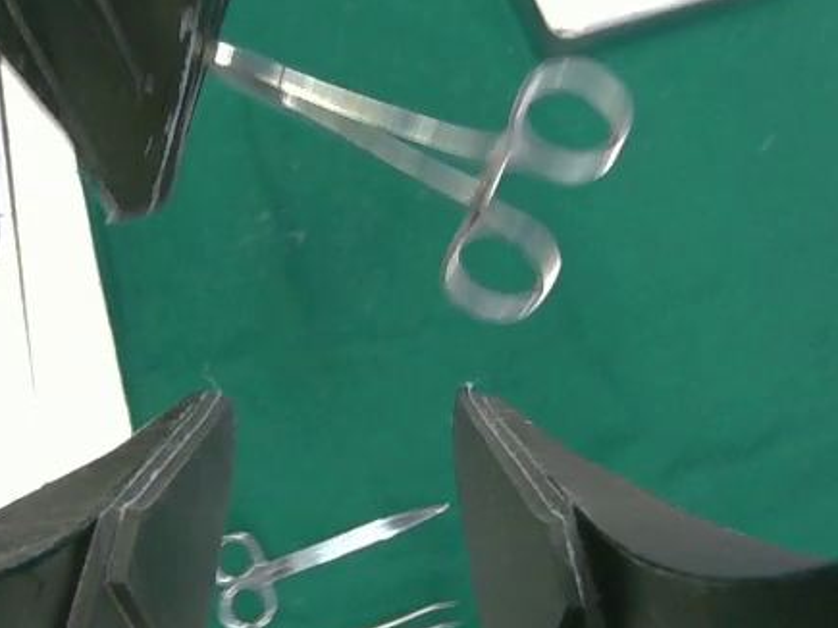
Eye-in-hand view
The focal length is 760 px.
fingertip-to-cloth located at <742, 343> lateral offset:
25.8 cm right.
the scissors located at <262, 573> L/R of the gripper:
Left.
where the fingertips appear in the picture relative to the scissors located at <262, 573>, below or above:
Above.
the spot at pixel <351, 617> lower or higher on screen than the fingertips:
Lower.
